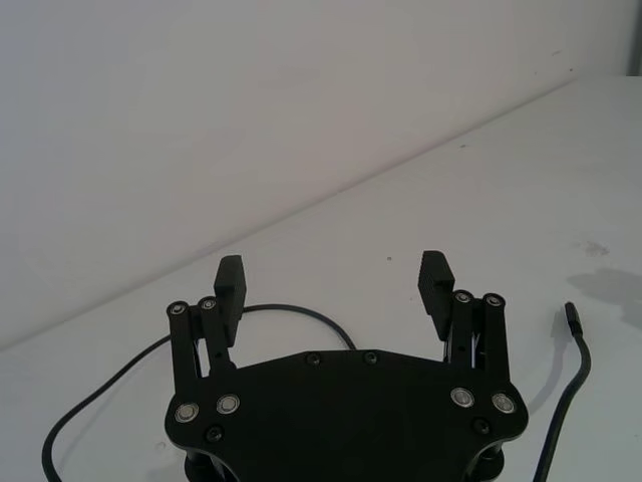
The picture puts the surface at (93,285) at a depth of 41.7 centimetres.
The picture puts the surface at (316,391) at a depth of 10.7 centimetres.
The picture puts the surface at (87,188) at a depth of 37.7 centimetres.
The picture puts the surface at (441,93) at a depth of 62.2 centimetres.
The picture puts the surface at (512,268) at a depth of 38.7 centimetres.
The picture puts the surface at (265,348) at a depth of 35.5 centimetres.
